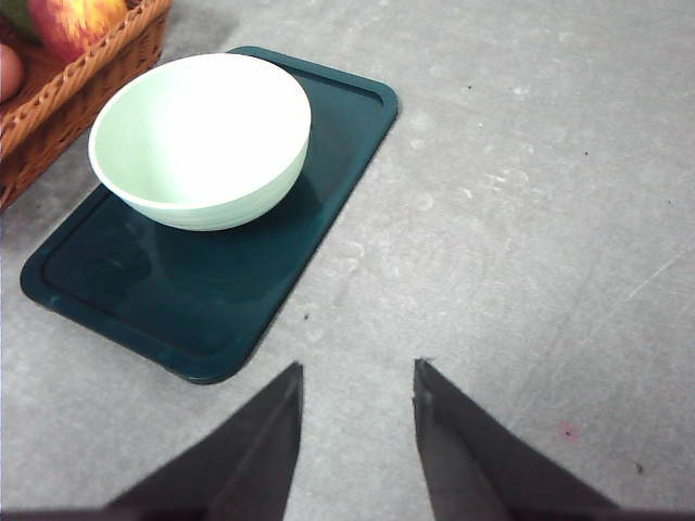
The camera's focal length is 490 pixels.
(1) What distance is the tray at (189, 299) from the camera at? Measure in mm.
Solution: 303 millimetres
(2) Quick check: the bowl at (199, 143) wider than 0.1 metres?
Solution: Yes
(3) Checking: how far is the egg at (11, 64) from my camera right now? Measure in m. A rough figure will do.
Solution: 0.38 metres
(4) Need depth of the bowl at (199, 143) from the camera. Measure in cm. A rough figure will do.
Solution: 35 centimetres
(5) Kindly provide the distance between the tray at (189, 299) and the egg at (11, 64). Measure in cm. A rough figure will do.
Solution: 25 centimetres
